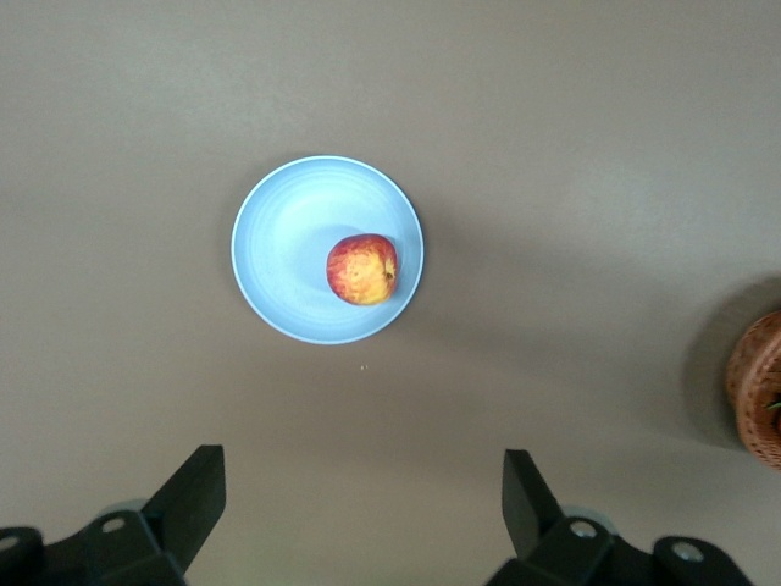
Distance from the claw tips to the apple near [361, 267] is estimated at 303 mm.
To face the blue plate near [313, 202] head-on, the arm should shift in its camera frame up.
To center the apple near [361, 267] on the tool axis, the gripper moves 21 mm left and 65 mm up.
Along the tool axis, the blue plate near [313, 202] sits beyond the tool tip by 344 mm.
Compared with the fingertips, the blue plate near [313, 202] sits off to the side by 75 mm left.
